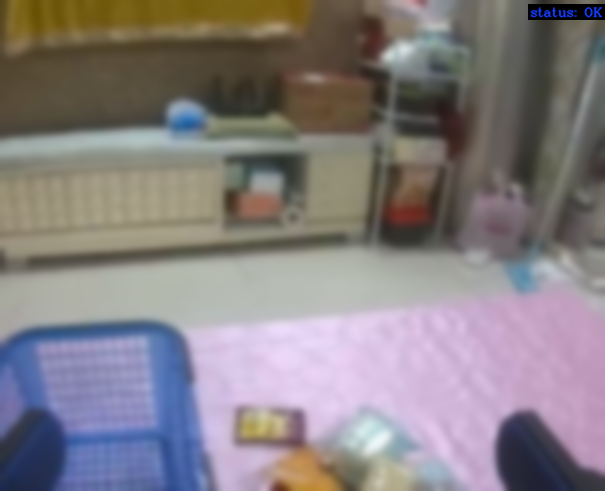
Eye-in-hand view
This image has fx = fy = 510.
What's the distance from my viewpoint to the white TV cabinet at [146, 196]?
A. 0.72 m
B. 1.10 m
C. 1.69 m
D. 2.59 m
C
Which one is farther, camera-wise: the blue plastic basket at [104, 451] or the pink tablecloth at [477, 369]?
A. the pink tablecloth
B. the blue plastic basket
A
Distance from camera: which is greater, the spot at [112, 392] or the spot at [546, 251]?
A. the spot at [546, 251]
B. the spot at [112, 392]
A
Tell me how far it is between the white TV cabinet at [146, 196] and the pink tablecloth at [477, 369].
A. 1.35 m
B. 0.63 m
A
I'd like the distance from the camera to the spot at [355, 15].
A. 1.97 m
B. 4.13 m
A
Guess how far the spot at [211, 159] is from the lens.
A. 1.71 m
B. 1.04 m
A
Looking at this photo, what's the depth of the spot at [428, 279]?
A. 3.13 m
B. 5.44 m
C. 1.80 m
C
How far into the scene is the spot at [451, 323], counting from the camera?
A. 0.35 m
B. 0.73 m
B
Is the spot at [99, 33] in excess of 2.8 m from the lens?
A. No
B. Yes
A
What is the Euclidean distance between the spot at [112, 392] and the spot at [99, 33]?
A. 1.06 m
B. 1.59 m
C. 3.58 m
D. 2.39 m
B
